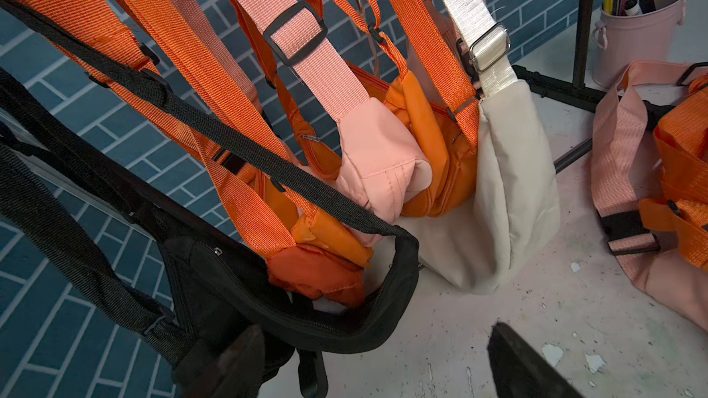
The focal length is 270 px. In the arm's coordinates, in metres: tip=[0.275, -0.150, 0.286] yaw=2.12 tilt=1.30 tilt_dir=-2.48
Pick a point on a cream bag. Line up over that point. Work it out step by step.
Cream bag: pixel (509, 183)
Going straight down, the gripper lands: below the picture
Offset right in the picture ~ 0.084 m
Offset up in the picture ~ 0.140 m
Picture right, in the arm's axes = (cos(yaw), sin(yaw)) = (cos(2.12), sin(2.12)) = (-0.522, 0.853)
Picture up, in the arm's axes = (-sin(yaw), cos(yaw)) = (-0.853, -0.522)
Move = offset right * picture right + offset up * picture up = 0.084 * (-0.522, 0.853) + 0.140 * (-0.853, -0.522) = (-0.163, -0.001) m
Target = tip + move = (0.275, -0.150) + (-0.163, -0.001) = (0.112, -0.151) m
Length of the move = sqrt((-0.163)**2 + (-0.001)**2) = 0.163 m
Lined up before the move (within 0.02 m)? 0.163 >= 0.02, so no
